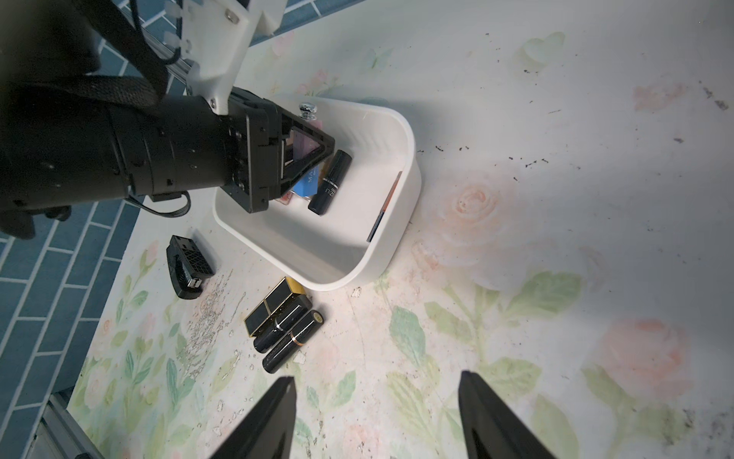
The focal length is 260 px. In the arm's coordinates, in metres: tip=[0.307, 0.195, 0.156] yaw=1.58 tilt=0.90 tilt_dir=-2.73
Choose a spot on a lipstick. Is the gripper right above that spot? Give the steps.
Lipstick: pixel (294, 340)
Where the gripper would land: (449, 358)
Gap right in the image ~ -0.154 m
Gap up in the image ~ 0.012 m
Image right, in the arm's axes = (cos(yaw), sin(yaw)) = (cos(1.58), sin(1.58)) = (-0.009, 1.000)
Image up, in the arm's axes = (-sin(yaw), cos(yaw)) = (-1.000, -0.009)
Move = gap right * image right + gap up * image up = -0.154 * (-0.009, 1.000) + 0.012 * (-1.000, -0.009) = (-0.011, -0.154) m
Goal = tip + move = (0.307, 0.195) + (-0.011, -0.154) = (0.296, 0.041) m
Distance to move = sqrt((-0.011)**2 + (-0.154)**2) = 0.154 m
Lined up (within 0.02 m)? 0.154 >= 0.02, so no
